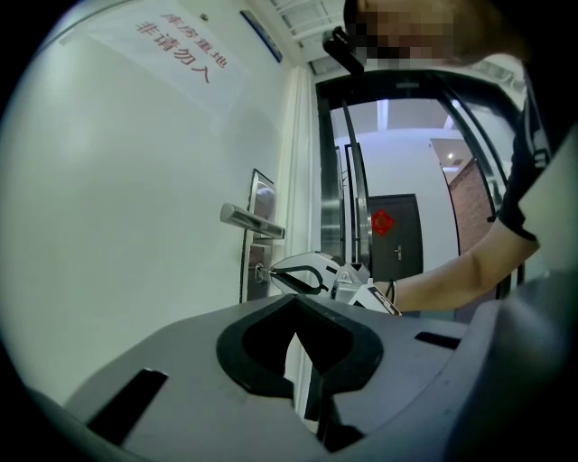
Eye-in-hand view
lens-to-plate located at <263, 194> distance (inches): 10.7
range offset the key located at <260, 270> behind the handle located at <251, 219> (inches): 3.7
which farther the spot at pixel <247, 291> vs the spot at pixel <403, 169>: spot at pixel <403, 169>
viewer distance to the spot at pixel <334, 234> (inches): 21.0
